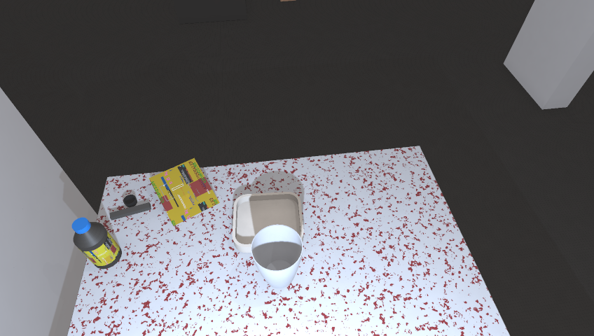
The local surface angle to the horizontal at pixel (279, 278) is 83°.
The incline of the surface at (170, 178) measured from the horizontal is 17°.
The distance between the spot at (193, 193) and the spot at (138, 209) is 13 cm.
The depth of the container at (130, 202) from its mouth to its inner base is 1 cm.
